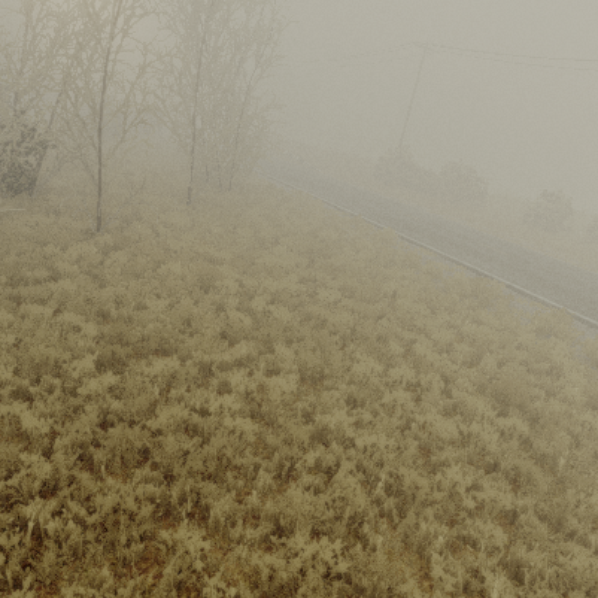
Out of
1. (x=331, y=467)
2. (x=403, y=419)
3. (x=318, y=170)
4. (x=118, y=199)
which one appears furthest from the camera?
(x=318, y=170)

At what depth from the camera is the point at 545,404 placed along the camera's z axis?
9.29 metres

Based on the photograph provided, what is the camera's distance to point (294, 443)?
7.11 m

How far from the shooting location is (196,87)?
18.1 meters

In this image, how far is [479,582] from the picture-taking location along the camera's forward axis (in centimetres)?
570

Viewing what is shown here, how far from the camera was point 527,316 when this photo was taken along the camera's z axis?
14698 mm

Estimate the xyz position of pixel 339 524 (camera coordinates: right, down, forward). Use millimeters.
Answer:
(471, 2583, 5927)

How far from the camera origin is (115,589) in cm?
500

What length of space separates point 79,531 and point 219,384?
3.54m

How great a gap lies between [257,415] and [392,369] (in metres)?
3.09

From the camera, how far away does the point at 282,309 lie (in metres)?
10.8

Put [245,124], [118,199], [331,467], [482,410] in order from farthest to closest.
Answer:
[245,124] > [118,199] > [482,410] > [331,467]

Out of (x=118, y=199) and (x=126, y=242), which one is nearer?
(x=126, y=242)

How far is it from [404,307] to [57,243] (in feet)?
31.3

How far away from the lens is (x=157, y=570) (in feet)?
17.9

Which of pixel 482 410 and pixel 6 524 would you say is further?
pixel 482 410

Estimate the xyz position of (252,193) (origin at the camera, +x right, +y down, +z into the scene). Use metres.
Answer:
(-2.56, -5.96, 25.98)

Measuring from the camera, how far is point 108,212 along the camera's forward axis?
16857 mm

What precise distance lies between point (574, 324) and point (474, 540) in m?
10.8

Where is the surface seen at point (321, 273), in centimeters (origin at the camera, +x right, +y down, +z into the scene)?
(65, -80, 1387)

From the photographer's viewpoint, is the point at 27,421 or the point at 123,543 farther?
the point at 27,421
